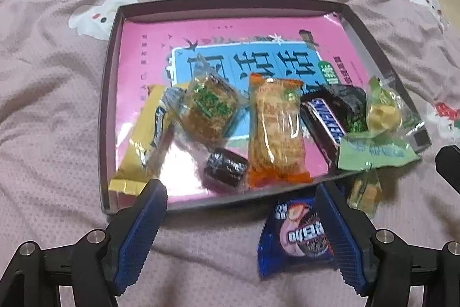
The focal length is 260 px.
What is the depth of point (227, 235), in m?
0.180
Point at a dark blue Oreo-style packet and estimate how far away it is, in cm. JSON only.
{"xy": [292, 237], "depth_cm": 16.6}
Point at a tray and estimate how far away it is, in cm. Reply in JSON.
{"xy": [315, 43], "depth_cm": 30.8}
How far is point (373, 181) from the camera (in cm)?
18.6
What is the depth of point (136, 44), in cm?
26.0
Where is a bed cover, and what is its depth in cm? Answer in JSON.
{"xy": [34, 88], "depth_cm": 20.0}
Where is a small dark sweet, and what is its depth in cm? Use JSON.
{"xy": [226, 168], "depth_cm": 18.2}
